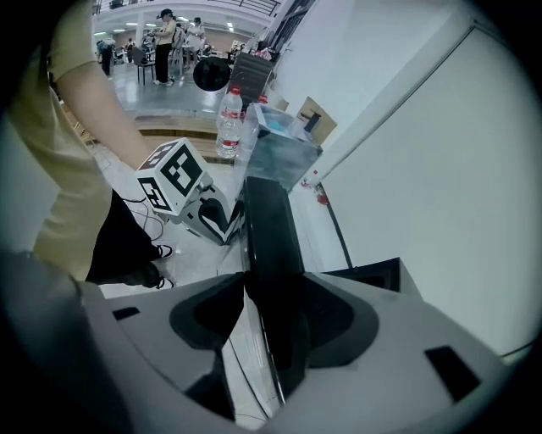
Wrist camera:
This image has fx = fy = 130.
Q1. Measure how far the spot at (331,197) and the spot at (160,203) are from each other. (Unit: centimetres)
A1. 121.7

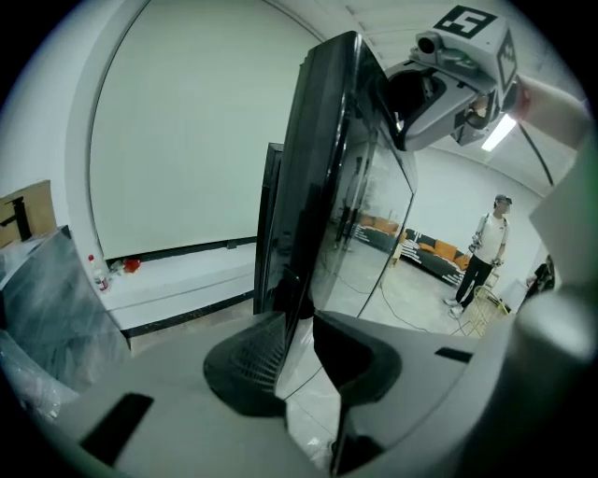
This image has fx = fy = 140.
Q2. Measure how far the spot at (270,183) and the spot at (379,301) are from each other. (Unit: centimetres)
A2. 179.7

